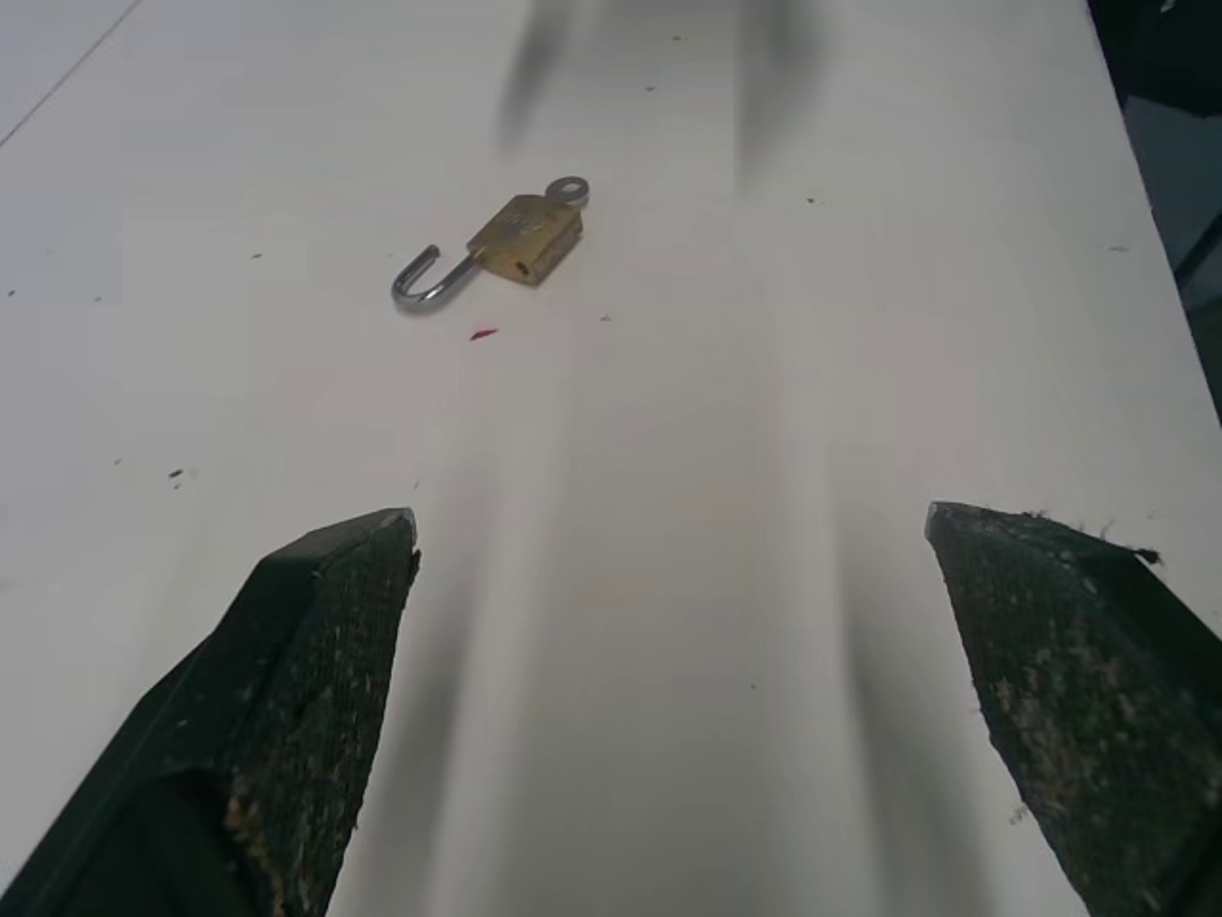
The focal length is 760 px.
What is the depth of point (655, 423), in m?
0.17
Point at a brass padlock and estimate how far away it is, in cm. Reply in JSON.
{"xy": [531, 234], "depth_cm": 19.7}
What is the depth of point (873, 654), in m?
0.13
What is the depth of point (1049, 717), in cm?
7.4
